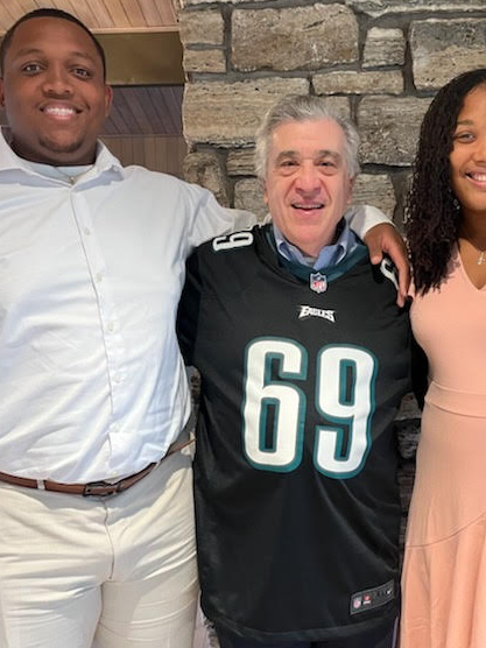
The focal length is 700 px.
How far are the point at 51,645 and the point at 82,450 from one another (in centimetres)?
40

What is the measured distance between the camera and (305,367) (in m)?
1.33

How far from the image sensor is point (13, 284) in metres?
1.27

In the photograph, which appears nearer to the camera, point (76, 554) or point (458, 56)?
point (76, 554)

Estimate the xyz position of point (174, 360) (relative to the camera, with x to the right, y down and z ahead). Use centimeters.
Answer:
(-14, 8, 142)

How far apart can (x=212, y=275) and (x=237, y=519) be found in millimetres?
498

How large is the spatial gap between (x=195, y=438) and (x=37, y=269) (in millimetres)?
491

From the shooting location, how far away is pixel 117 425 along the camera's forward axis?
1.31 m

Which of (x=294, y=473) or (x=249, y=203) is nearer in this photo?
(x=294, y=473)

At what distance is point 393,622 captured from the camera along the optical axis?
144 cm

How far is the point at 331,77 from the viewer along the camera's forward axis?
1855 mm

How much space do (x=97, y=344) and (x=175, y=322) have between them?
0.62 ft

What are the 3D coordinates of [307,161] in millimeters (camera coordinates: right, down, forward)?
(128, -323, 1399)

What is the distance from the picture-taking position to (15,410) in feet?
4.18

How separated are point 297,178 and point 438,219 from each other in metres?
0.29

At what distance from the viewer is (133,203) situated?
145 cm

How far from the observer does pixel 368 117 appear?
1.86 meters

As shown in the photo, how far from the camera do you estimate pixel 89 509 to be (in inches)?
52.6

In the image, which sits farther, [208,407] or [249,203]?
[249,203]

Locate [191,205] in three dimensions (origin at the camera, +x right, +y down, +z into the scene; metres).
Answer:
(-0.11, -0.26, 1.57)

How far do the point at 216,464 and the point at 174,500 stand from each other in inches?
4.8
